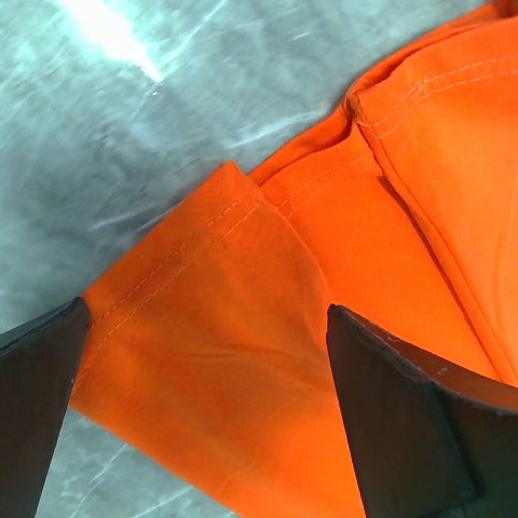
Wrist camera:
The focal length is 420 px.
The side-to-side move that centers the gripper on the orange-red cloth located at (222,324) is 0.7 cm right.
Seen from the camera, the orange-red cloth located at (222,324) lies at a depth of 16.4 cm.
